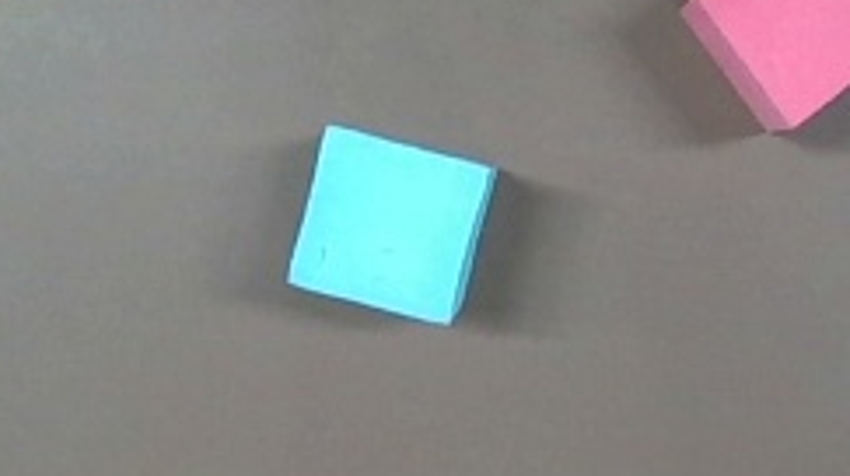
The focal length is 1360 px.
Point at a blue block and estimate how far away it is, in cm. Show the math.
Pixel: (393, 211)
Edges: (308, 205), (474, 248)
Span in the image = sqrt((474 - 308)^2 + (248 - 205)^2) = 171 px
Physical span: about 6.2 cm
Distance from the camera = focal length * physical span / span in the image = 1360 * 6.2 / 171 = 49.3 cm
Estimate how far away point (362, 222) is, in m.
0.490
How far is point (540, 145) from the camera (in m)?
0.540
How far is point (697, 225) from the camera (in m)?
0.543
